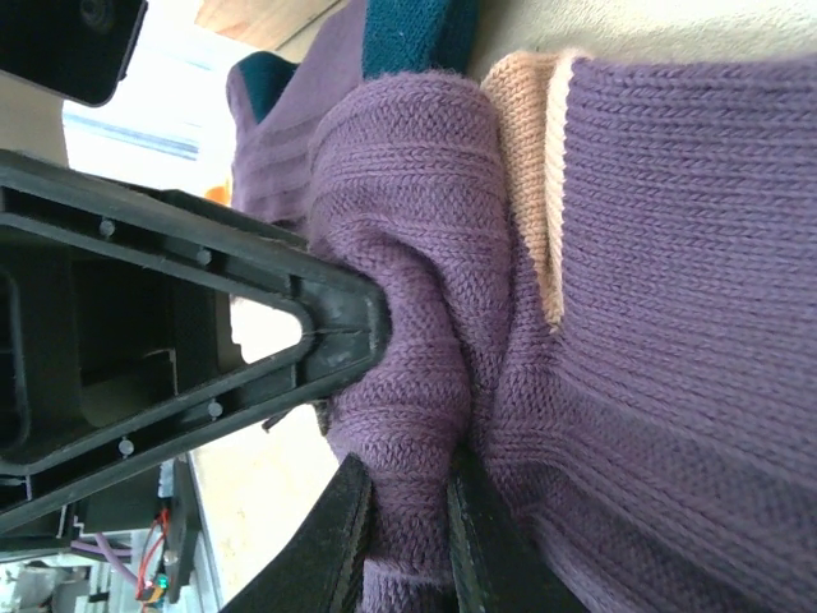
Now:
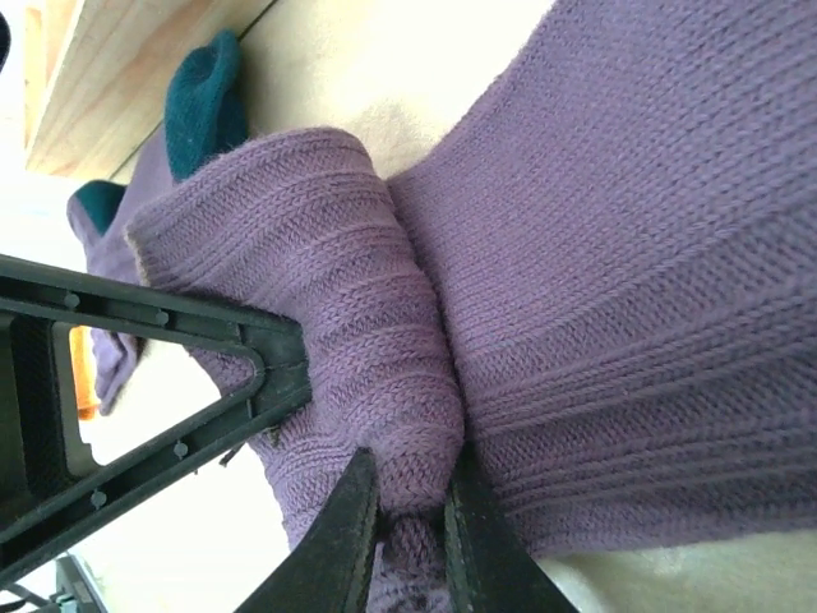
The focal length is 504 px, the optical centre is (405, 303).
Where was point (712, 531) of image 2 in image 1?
out of view
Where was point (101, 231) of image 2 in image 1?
[258, 117]
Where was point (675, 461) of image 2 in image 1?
out of view
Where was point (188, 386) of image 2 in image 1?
hidden
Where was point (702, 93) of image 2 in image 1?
out of view
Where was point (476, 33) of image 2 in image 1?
out of view
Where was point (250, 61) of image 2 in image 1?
out of view
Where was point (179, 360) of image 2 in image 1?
hidden
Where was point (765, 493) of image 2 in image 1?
out of view
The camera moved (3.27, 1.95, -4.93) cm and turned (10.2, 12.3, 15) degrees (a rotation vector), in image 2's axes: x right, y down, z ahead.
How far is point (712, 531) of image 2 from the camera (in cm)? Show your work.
Same point in image 1: out of view, so can't triangulate
Estimated depth ~ 6.8 cm
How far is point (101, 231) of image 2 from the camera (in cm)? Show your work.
Same point in image 1: (258, 117)
Lens distortion: small
Corrected for the turn = (258, 117) rotated by (-10.2, -12.3, -15) degrees = (106, 260)
Disparity in y = 260 - 231 = 29 px
Pixels from centre = 260 - 303 = -43 px
Depth = (focal length * move down - pixels from centre * move ahead) / disparity = (504 * 1.95 - (-43) * (-4.93)) / 29 = (982.8 - 211.99) / 29 = 770.81 / 29 = 26.6 cm
